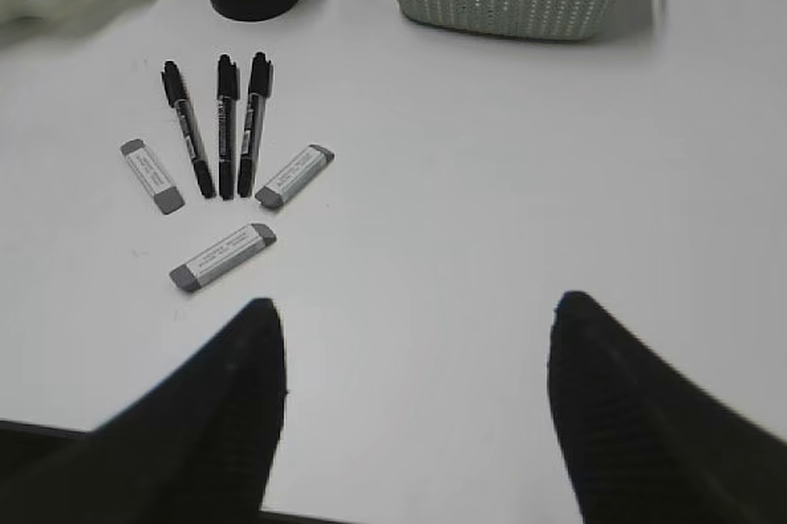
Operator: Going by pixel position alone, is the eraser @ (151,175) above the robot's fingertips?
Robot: yes
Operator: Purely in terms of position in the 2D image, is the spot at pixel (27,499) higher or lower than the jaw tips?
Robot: lower
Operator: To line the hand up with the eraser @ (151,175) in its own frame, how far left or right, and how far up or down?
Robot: left: 16.6 centimeters / down: 7.8 centimeters
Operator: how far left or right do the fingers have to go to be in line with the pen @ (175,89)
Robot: left: 16.7 centimeters
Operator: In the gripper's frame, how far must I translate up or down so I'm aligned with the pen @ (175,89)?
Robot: down: 4.0 centimeters
